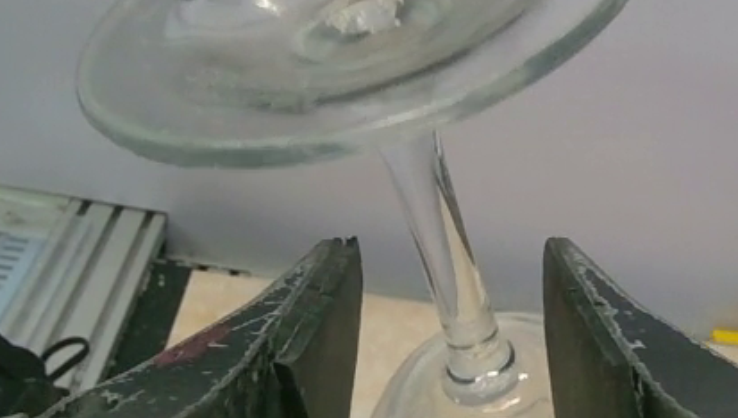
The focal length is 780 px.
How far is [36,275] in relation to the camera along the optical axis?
2.311 ft

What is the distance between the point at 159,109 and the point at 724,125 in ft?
2.217

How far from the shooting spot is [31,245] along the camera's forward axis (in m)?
0.731

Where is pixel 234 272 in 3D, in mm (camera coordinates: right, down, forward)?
(-125, 59, 766)

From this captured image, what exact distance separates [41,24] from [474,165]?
382 millimetres

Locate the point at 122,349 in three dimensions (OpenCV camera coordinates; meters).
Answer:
(-0.198, 0.113, 0.670)

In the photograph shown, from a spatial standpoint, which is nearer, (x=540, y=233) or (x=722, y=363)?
(x=722, y=363)

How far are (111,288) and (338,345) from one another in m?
0.627

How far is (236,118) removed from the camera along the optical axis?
3.03 inches

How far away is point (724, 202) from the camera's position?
719 mm

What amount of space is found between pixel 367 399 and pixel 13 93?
1.314ft

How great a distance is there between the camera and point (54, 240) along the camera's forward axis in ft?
2.423

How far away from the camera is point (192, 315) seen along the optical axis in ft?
2.304

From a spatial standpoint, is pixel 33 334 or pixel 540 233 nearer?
pixel 33 334

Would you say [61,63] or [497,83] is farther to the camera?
[61,63]

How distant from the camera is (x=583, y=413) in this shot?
95mm

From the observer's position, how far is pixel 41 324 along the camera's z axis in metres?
0.669
